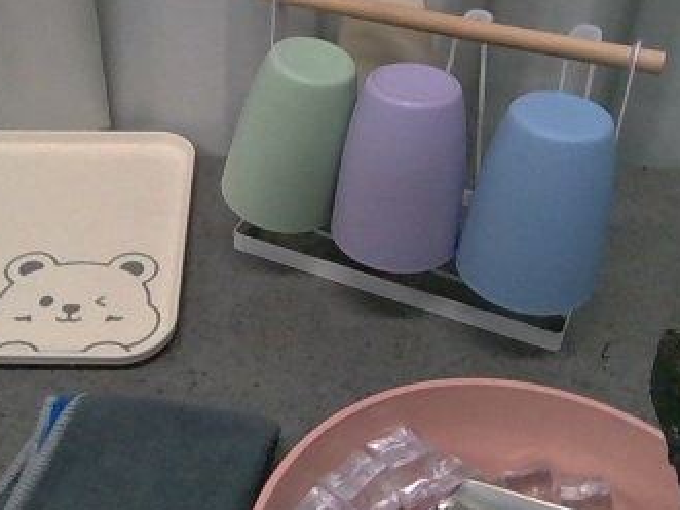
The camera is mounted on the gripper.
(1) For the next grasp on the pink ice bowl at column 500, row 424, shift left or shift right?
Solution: right
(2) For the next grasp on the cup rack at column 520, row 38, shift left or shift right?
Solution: right
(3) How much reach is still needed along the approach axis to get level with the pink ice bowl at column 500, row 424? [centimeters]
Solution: 17.0 cm
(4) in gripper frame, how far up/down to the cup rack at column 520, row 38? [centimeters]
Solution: 10.8 cm down
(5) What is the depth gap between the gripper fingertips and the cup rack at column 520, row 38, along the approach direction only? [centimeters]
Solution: 38.5 cm
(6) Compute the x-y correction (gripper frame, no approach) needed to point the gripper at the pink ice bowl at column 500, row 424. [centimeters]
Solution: 10.5 cm right, 19.9 cm down
